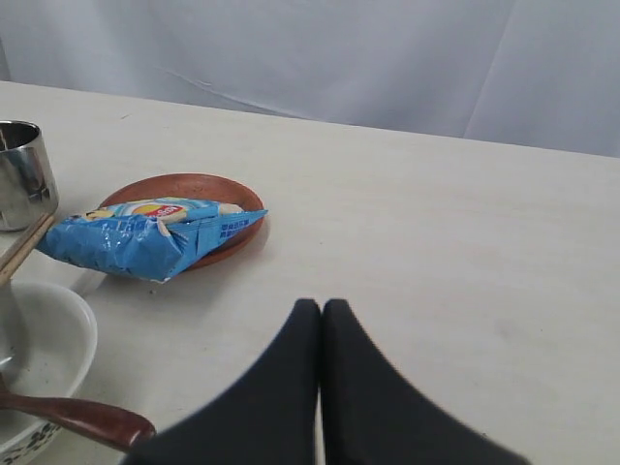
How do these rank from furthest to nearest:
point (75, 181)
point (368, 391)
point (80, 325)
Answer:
point (75, 181), point (80, 325), point (368, 391)

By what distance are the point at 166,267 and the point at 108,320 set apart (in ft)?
0.22

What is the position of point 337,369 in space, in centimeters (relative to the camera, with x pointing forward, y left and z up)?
(8.4, -0.5, -2.7)

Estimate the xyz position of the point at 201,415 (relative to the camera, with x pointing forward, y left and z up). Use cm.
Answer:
(6.6, 1.5, -2.8)

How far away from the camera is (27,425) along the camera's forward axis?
0.881 ft

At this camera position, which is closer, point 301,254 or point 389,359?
point 389,359

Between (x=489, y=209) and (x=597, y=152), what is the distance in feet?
1.15

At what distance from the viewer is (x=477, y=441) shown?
0.06m

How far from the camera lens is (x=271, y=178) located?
532mm

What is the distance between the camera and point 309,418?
0.07m

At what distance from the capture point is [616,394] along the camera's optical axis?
322 mm

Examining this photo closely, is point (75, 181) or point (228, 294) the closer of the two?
point (228, 294)

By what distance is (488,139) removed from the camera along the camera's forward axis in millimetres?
763

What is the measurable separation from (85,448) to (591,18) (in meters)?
0.73

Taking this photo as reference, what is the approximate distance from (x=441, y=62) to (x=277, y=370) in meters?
0.71

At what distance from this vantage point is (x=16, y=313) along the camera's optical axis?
298mm

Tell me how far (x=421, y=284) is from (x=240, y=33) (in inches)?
20.74

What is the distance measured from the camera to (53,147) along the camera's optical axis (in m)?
0.56

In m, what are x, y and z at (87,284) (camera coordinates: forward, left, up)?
(0.374, 0.172, -0.055)

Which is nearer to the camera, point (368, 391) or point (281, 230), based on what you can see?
point (368, 391)

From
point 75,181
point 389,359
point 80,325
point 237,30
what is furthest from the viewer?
point 237,30

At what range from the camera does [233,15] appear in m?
0.74

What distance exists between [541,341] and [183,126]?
1.593 feet
